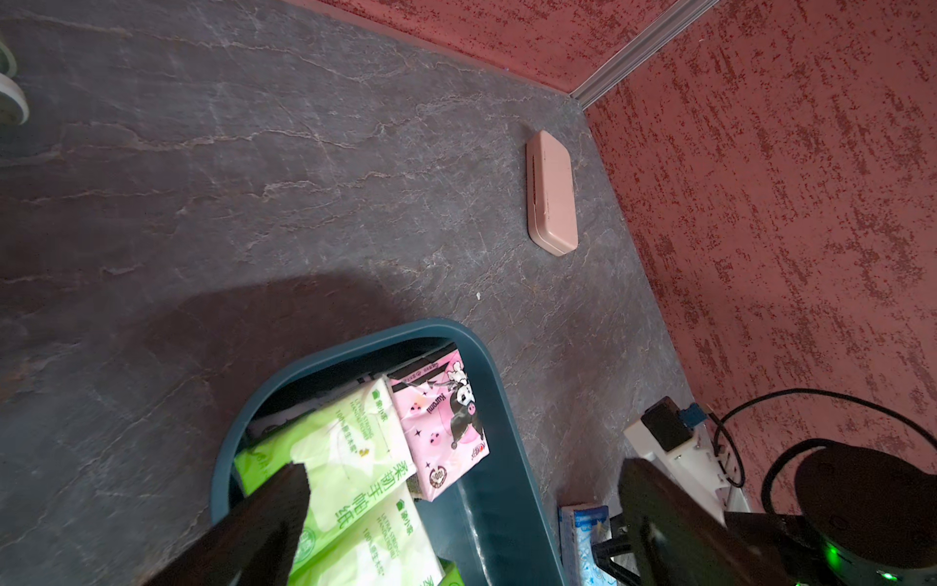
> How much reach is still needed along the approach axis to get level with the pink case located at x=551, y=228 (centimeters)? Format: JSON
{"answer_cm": 33.2}
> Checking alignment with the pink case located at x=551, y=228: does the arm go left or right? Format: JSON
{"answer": "right"}
